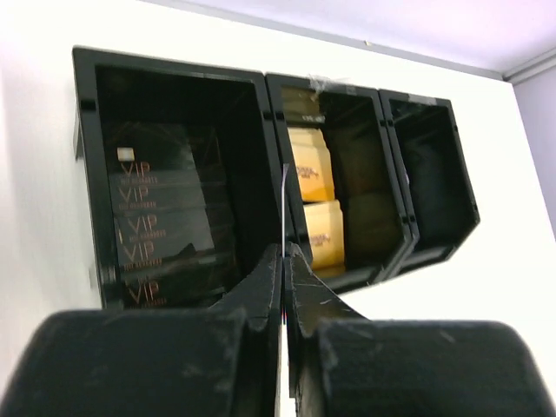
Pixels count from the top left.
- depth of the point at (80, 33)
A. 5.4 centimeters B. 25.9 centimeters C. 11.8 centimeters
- B
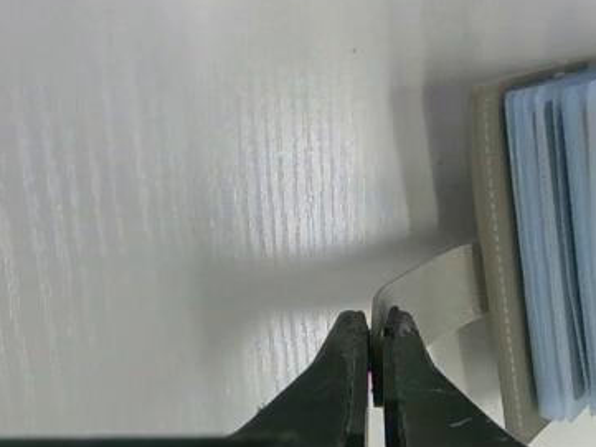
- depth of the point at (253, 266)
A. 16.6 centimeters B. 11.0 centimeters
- A
